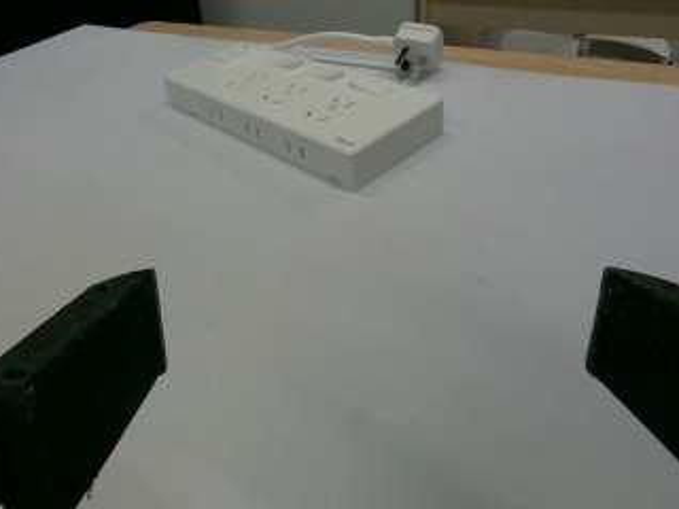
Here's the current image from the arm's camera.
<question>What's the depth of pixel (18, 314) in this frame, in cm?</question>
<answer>Roughly 21.4 centimeters.</answer>
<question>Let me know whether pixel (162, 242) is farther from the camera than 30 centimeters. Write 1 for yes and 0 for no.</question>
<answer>0</answer>
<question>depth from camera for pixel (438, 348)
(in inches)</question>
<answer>I'd estimate 7.1 inches.</answer>
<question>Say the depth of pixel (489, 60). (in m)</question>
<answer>The camera is 0.446 meters from pixel (489, 60).</answer>
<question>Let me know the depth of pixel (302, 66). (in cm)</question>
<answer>Depth: 35.0 centimeters.</answer>
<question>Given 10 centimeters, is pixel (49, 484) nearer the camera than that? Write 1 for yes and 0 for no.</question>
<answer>1</answer>
